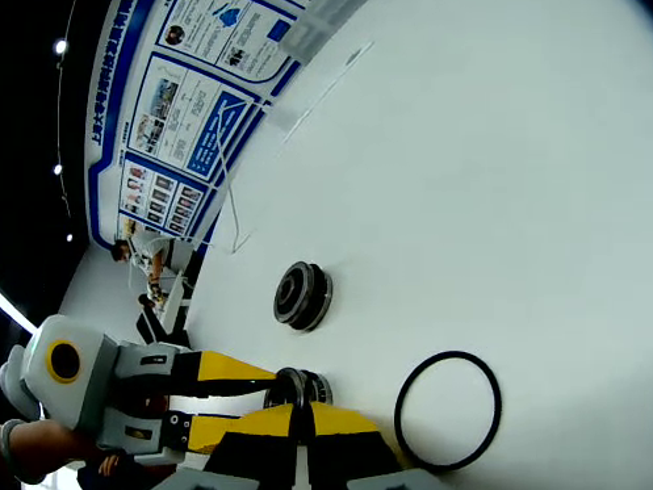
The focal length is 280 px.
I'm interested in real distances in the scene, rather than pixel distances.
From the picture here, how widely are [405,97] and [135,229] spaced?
162.37 inches

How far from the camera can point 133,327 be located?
3370 mm

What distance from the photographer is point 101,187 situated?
103.52 inches

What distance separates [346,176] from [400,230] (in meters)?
0.096

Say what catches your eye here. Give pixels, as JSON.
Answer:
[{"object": "loose ring", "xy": [455, 355]}]

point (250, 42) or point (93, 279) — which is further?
point (93, 279)

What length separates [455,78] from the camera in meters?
0.152

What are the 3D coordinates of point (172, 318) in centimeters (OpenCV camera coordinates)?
(-113.7, 53.0, 178.3)

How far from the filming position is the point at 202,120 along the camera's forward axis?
7.027 ft

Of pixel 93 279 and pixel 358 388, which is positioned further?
pixel 93 279

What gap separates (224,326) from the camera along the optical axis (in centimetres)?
33.7

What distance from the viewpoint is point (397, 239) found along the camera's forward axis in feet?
0.466

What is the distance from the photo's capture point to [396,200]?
0.156 metres

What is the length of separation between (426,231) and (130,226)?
4.184 meters

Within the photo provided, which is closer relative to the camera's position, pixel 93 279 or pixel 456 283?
pixel 456 283

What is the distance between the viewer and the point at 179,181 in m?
2.696

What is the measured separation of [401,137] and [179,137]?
2.703 meters

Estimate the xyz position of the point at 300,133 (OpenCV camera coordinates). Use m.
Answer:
(-0.040, -0.184, 0.430)
